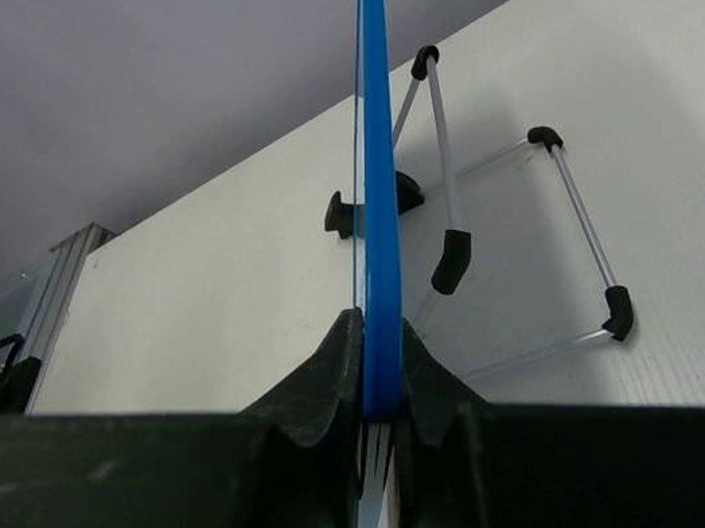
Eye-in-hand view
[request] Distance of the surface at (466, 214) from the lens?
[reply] Approx. 34 cm.
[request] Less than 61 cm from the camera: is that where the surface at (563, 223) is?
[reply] Yes.
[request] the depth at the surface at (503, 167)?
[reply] Approx. 34 cm.
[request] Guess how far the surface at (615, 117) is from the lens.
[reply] Approx. 31 cm.
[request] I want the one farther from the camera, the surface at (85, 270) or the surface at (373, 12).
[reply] The surface at (85, 270).
